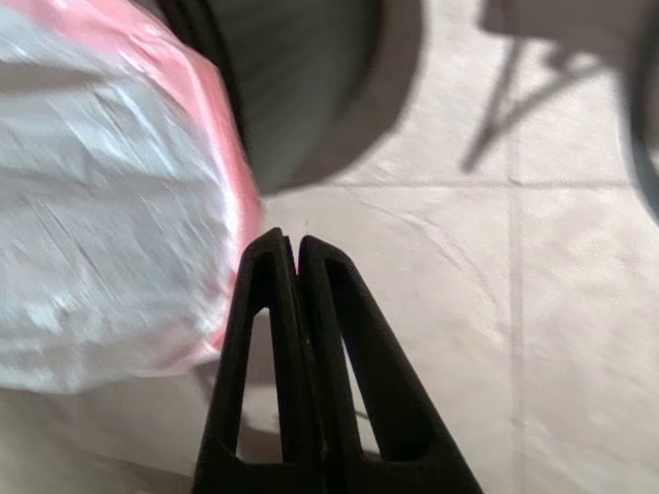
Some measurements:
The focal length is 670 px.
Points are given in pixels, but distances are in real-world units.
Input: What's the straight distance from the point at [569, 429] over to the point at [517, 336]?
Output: Around 0.096 m, point to point.
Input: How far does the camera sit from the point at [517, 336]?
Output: 0.552 m or so.
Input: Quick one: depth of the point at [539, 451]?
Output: Around 0.593 m.
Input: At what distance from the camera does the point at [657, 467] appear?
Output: Estimated at 0.557 m.
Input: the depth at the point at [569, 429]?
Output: Roughly 0.573 m from the viewpoint.
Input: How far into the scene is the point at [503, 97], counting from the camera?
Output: The depth is 0.474 m.
